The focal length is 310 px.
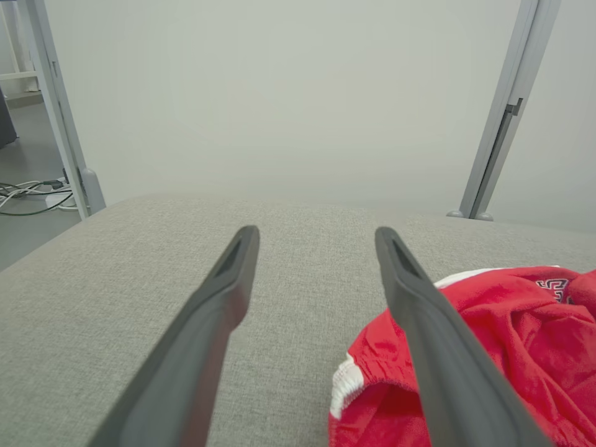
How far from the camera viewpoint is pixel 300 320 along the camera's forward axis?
247 millimetres

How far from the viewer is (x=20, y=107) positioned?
2582 mm

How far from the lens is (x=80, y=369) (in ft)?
0.712

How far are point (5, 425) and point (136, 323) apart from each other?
89mm

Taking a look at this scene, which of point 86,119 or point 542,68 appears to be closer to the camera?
point 542,68

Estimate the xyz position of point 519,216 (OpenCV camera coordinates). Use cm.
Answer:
(53.4, -1.7, 68.4)

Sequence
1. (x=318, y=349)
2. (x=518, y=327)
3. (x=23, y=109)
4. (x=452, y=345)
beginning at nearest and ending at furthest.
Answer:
1. (x=452, y=345)
2. (x=518, y=327)
3. (x=318, y=349)
4. (x=23, y=109)

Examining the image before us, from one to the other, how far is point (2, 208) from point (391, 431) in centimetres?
154.7

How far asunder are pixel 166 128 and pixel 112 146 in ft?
0.587

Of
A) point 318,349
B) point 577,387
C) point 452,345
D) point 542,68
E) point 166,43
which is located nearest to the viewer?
point 452,345

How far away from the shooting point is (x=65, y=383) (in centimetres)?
20.9

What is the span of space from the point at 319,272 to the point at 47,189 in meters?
1.450

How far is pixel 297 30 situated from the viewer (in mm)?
593

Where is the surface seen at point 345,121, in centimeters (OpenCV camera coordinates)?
(10.6, -22.6, 65.9)

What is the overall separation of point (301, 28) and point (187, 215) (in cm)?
43.9

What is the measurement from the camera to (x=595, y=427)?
0.136 meters

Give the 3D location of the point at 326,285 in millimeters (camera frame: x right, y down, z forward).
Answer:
(28, 57, 283)

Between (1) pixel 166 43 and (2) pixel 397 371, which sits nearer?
(2) pixel 397 371

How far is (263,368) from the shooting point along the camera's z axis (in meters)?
0.212

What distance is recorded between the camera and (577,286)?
20.4 cm

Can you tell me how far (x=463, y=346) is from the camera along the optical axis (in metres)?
0.061

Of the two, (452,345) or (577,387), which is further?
(577,387)

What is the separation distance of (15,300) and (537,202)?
2.957 feet
